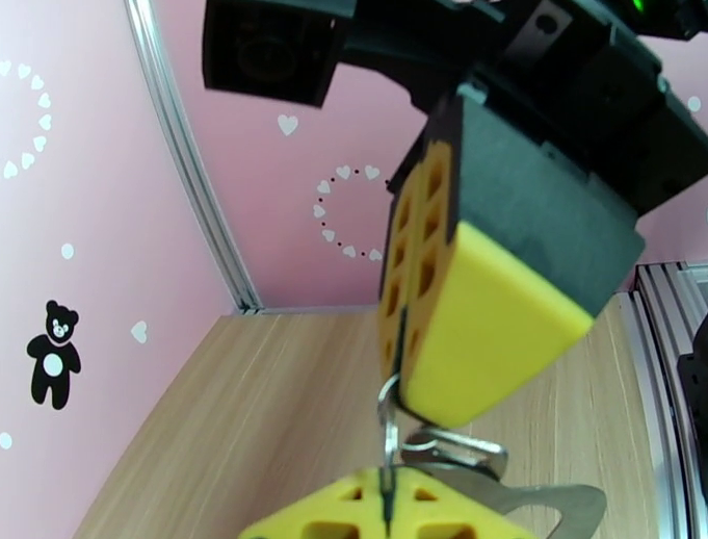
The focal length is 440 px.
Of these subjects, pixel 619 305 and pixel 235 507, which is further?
pixel 619 305

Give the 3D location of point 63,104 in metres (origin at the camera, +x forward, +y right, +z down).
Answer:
(0.510, -0.451, -0.249)

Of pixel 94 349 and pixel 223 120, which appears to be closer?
pixel 94 349

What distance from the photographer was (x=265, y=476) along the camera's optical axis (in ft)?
1.534

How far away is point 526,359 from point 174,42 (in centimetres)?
78.3

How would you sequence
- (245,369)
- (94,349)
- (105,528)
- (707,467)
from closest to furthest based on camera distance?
(707,467) < (105,528) < (94,349) < (245,369)

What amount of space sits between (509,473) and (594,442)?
0.095 m

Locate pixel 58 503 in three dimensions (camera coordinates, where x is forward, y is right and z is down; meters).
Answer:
(0.423, -0.425, 0.322)

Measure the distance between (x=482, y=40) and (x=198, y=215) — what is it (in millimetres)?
758

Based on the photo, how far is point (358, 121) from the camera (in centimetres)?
62.9

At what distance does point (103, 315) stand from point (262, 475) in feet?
1.118

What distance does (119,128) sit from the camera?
62.0cm

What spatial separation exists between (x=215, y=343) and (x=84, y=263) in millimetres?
284

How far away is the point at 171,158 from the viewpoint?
734 millimetres

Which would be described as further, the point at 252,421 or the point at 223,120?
the point at 223,120

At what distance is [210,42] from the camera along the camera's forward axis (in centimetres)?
10.5

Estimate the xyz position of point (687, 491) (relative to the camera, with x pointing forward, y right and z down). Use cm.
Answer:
(28.2, 32.3, 22.0)

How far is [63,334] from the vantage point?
50.8cm

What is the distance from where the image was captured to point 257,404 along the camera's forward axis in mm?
581

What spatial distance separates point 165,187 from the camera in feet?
2.370

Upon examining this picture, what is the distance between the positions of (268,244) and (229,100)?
27.6 centimetres

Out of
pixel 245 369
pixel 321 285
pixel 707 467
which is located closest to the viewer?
pixel 707 467

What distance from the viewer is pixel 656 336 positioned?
47.1 centimetres
